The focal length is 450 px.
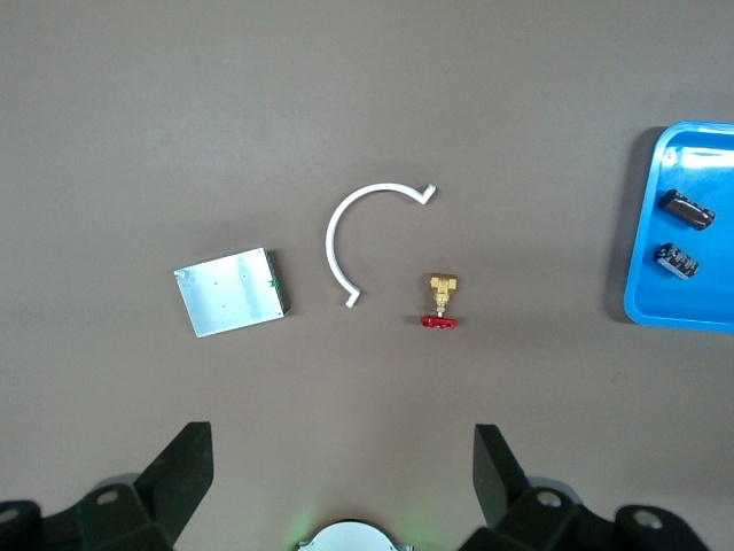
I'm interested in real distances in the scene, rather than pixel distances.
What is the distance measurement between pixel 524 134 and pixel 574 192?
10.2cm

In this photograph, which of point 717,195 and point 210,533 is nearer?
point 717,195

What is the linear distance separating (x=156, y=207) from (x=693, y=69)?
28.64 inches

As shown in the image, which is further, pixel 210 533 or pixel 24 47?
pixel 210 533

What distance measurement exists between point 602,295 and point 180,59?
0.655 m

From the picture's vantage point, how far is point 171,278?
64.1cm

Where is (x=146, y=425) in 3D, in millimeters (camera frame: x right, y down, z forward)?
(-352, 227, 692)

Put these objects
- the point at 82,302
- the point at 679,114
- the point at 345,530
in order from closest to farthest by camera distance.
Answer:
1. the point at 679,114
2. the point at 82,302
3. the point at 345,530

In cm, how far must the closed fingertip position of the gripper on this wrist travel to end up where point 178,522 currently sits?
6.0

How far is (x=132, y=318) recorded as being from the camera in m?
0.656

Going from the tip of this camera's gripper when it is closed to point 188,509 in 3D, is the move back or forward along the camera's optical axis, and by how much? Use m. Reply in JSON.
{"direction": "back", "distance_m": 0.033}

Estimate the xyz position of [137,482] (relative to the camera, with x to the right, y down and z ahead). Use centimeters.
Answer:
(-6.2, 5.4, 11.7)

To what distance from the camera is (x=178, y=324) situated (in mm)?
655

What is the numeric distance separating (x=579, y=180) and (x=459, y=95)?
196 millimetres

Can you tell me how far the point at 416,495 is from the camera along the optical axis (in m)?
0.697

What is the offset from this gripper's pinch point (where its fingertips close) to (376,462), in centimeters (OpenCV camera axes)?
(2.0, 21.9, 52.4)

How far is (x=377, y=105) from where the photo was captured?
1.906 ft

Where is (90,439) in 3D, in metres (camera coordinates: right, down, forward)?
(-0.447, 0.252, 0.701)

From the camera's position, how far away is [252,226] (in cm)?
62.0

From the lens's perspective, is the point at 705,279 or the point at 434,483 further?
the point at 434,483

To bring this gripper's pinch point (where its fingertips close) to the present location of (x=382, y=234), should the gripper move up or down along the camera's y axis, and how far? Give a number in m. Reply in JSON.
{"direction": "up", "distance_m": 0.125}

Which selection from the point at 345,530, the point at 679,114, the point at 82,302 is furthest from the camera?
the point at 345,530

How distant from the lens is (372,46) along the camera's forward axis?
566mm

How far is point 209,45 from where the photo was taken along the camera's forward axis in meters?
0.574

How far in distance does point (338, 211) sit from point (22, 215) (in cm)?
45.8

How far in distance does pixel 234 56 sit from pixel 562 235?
49.7 cm

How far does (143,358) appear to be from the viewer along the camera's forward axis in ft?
2.194
